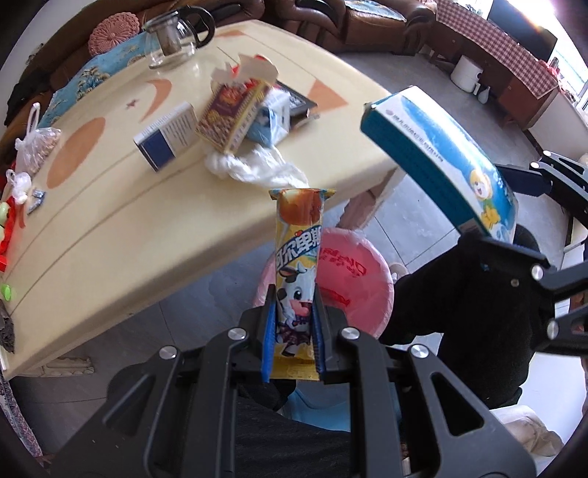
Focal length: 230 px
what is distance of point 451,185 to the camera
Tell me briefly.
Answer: Around 0.087 m.
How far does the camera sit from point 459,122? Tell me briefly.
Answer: Depth: 1.037 m.
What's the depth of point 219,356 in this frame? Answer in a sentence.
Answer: It's about 0.065 m away.
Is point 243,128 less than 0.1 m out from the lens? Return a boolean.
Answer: False
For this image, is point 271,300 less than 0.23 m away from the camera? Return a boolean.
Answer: True
